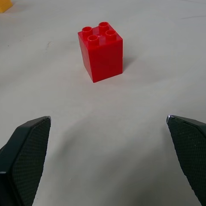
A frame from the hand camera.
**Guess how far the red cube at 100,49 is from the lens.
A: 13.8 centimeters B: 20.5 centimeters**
A: 13.8 centimeters

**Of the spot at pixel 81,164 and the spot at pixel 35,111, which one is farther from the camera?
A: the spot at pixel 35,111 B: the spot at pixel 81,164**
A: the spot at pixel 35,111

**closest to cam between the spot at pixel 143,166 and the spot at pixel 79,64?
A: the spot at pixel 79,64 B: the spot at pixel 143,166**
B: the spot at pixel 143,166

